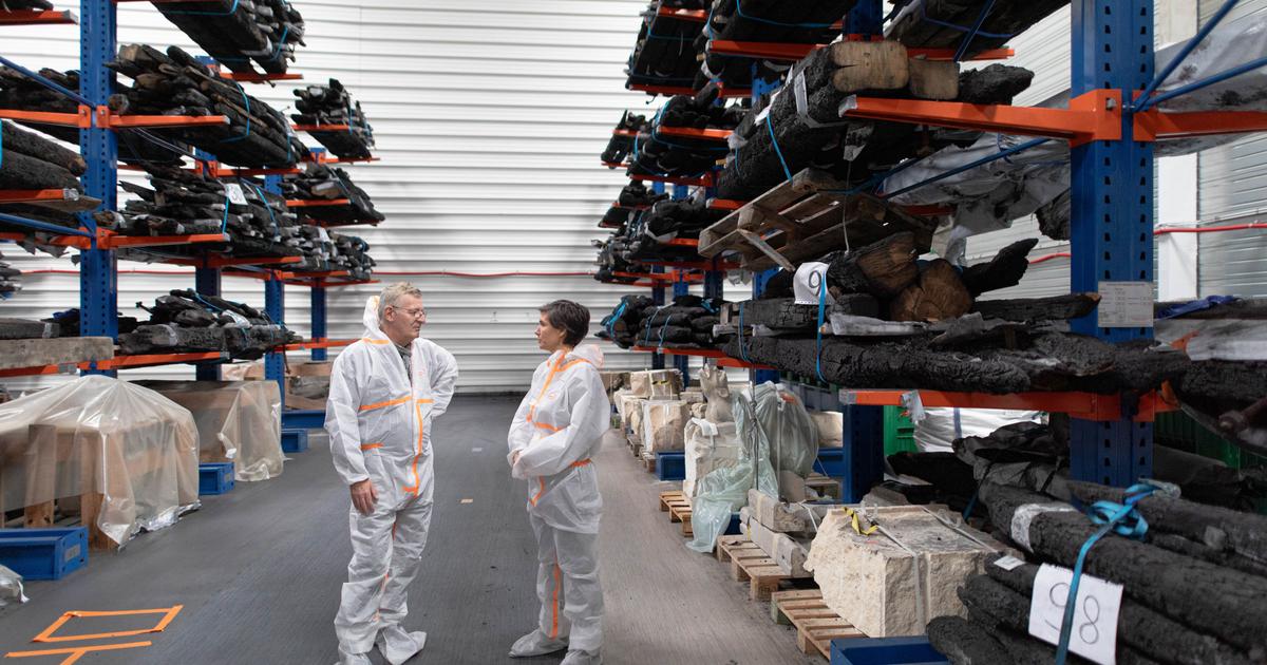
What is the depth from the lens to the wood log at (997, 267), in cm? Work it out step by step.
Edge pixels: (961, 278), (1038, 240)
Actual size across the view ≈ 38.7 cm
Apparent size = √((1038 - 961)² + (278 - 240)²) = 86 px
Focal length ≈ 650 px
Distance from the camera = focal length · actual size / apparent size = 650 · 38.7 / 86 = 292.5 cm
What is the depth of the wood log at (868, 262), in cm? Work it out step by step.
Edge pixels: (829, 285), (918, 251)
Actual size across the view ≈ 41.4 cm
Apparent size = √((918 - 829)² + (285 - 251)²) = 95 px
Distance from the camera = focal length · actual size / apparent size = 650 · 41.4 / 95 = 283.3 cm
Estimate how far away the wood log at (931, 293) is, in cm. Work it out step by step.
Edge pixels: (892, 299), (973, 299)
Actual size across the view ≈ 35.5 cm
Apparent size = 973 - 892 = 81 px
Distance from the camera = focal length · actual size / apparent size = 650 · 35.5 / 81 = 284.9 cm
